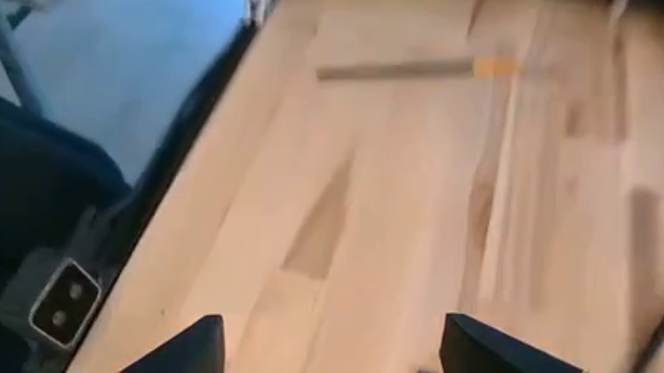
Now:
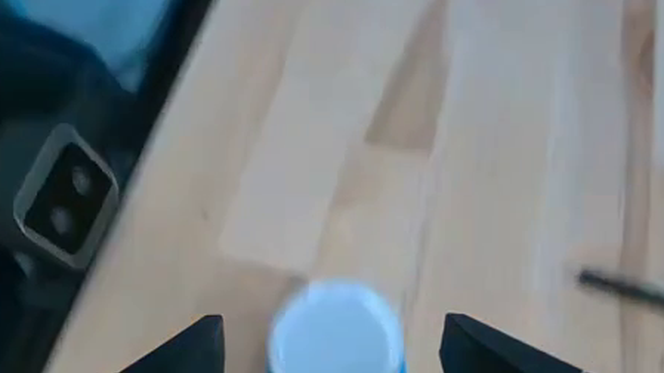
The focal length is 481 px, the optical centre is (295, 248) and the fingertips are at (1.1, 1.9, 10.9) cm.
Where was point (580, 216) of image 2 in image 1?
[423, 332]
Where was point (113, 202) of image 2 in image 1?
[96, 304]
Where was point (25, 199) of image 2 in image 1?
[36, 304]
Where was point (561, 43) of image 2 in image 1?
[428, 202]
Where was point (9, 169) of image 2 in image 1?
[28, 284]
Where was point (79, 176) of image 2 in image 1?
[73, 287]
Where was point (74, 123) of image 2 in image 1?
[75, 251]
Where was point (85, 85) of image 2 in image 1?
[85, 222]
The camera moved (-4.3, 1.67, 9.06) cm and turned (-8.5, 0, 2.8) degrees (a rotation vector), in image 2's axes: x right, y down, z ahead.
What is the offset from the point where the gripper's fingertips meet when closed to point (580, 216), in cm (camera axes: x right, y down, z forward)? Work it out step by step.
In image 1: (423, 332)
Lens distortion: small
Corrected for the turn = (423, 332) rotated by (8.5, 0, -2.8) degrees = (423, 254)
Parallax in x = 423 - 580 = -157 px
Pixels from centre = 423 - 295 = 128 px
Depth = (focal length * move right - pixels from centre * move ahead) / parallax = (481 * (-4.3) - 128 * 9.06) / (-157) = (-2068.3 - 1159.68) / (-157) = -3227.98 / (-157) = 20.6 cm
Right of the camera = (x - centre x) * depth / focal length = (580 - 295) * 20.6 / 481 = 12.2 cm
Down from the camera = (y - centre y) * depth / focal length = (216 - 248) * 20.6 / 481 = -1.4 cm
Offset = (right, down, depth) - fingertips = (12.2, -1.4, 20.6) - (1.1, 1.9, 10.9) = (11.1, -3.3, 9.7) cm
Would closing now pinch that exact spot? no
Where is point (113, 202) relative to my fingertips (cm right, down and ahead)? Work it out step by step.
In image 1: (96, 304)
Lens distortion: small
Corrected for the turn = (96, 304) rotated by (8.5, 0, -2.8) degrees = (99, 242)
Parallax in y = 242 - 202 = 40 px
Pixels from centre = 242 - 248 = -6 px
Depth = (focal length * move down - pixels from centre * move ahead) / parallax = (481 * 1.67 - (-6) * 9.06) / 40 = (803.27 - (-54.36)) / 40 = 857.63 / 40 = 21.4 cm
Right of the camera = (x - centre x) * depth / focal length = (113 - 295) * 21.4 / 481 = -8.1 cm
Down from the camera = (y - centre y) * depth / focal length = (202 - 248) * 21.4 / 481 = -2.0 cm
Offset = (right, down, depth) - fingertips = (-8.1, -2.0, 21.4) - (1.1, 1.9, 10.9) = (-9.2, -3.9, 10.5) cm
Would closing now pinch that exact spot? no
